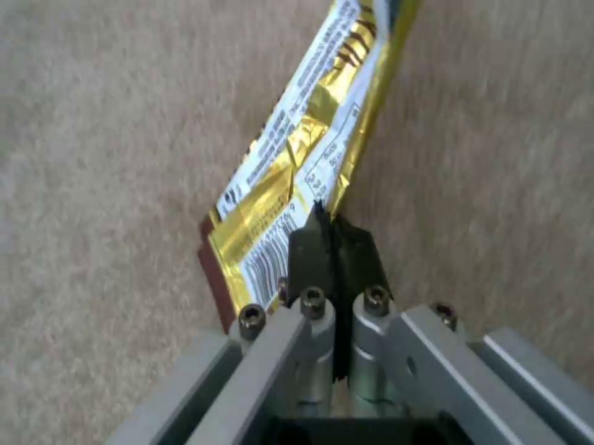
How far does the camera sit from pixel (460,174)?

From where the picture was taken, pixel (460,174) is about 0.136 meters away.

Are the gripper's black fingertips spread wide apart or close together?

close together

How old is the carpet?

The photo can't show how old the carpet is.

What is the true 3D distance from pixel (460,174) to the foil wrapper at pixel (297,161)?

The estimated distance from the foil wrapper at pixel (297,161) to pixel (460,174) is 0.074 meters.

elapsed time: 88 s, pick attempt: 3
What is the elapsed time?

88 s

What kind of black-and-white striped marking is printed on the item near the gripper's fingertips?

a barcode

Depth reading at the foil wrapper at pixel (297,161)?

The z-distance from the camera to the foil wrapper at pixel (297,161) is 0.135 meters.

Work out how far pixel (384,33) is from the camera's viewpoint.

The scene depth at pixel (384,33) is 0.115 meters.

